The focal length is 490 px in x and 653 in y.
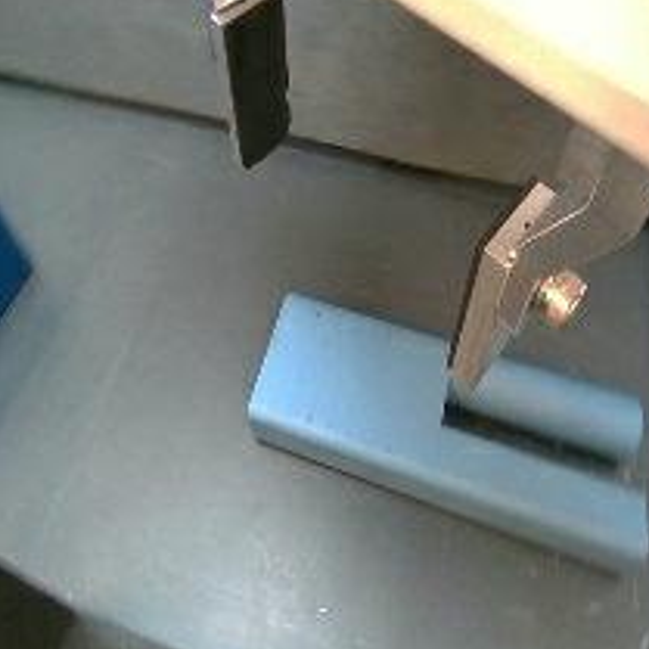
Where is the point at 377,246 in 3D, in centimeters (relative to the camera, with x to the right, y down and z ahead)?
(2.8, -3.1, 25.6)

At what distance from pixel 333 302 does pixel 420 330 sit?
4.4cm

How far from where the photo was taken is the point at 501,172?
0.26 m

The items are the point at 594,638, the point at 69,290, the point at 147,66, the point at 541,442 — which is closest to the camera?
the point at 594,638

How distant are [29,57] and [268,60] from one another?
0.26 m

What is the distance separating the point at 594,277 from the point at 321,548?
0.17 m

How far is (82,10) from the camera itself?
306 millimetres

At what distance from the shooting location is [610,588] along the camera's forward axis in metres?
0.18

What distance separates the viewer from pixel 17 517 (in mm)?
200

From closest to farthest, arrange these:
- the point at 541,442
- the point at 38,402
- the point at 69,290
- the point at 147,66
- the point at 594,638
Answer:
the point at 594,638
the point at 541,442
the point at 38,402
the point at 69,290
the point at 147,66

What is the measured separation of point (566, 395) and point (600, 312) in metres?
0.06

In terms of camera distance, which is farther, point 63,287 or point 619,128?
point 63,287

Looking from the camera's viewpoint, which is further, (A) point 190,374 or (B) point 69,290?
(B) point 69,290

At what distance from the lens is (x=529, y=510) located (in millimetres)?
172

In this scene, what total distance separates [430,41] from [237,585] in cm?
22.1

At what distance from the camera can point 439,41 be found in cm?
25.7

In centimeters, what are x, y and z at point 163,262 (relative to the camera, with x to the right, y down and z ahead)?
(-8.5, -2.5, 25.7)

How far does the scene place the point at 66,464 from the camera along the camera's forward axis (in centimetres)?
21.0

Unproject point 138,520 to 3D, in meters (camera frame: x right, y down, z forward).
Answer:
(-0.076, 0.060, 0.197)

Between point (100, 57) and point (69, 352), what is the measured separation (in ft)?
0.52

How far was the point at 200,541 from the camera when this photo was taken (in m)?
0.19

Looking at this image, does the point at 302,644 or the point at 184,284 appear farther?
the point at 184,284

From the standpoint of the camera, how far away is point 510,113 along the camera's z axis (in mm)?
254
